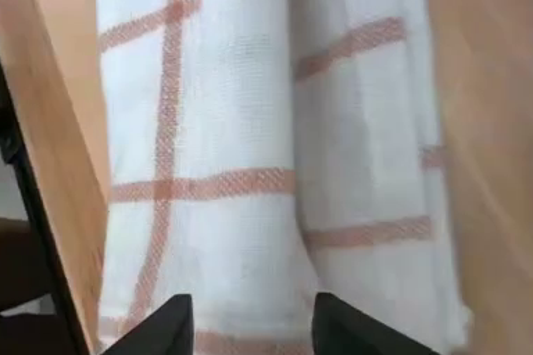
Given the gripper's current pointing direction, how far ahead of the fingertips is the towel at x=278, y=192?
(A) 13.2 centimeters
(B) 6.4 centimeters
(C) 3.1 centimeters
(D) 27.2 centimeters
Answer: (C) 3.1 centimeters
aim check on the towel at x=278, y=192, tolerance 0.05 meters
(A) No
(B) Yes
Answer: (B) Yes
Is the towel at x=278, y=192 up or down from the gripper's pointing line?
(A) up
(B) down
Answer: (A) up
